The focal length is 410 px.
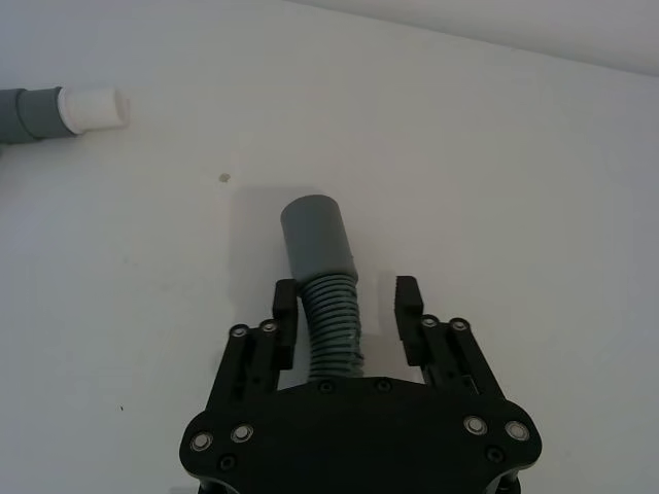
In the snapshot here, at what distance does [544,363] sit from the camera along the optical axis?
0.168 meters

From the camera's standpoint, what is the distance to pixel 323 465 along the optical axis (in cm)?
9.4

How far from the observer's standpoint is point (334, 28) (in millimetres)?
255

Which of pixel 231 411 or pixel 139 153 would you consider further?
pixel 139 153

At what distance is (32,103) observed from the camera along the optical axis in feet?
0.643

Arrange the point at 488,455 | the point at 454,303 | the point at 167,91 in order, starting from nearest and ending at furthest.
1. the point at 488,455
2. the point at 454,303
3. the point at 167,91

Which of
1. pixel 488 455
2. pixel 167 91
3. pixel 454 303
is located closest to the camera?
pixel 488 455

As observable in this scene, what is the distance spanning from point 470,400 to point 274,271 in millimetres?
101

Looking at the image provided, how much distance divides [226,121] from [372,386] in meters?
0.164

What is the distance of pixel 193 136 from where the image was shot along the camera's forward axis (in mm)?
213

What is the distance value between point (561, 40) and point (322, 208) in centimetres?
20.0

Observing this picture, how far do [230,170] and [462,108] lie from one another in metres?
0.134

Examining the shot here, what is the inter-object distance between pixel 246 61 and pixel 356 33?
72 mm

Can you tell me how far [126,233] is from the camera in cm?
18.8

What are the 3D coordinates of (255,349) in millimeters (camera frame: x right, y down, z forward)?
(-27, 37, 143)

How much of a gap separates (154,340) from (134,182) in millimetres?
81

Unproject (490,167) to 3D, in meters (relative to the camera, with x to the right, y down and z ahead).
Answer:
(0.083, -0.042, 0.210)

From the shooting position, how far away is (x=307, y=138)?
8.46 inches

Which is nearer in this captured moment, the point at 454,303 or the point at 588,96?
the point at 454,303

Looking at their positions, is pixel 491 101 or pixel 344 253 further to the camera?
pixel 491 101

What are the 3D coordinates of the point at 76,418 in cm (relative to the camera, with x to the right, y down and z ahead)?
(-9.8, 6.6, 15.4)

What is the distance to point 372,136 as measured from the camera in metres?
0.217

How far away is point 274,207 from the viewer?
0.196 m
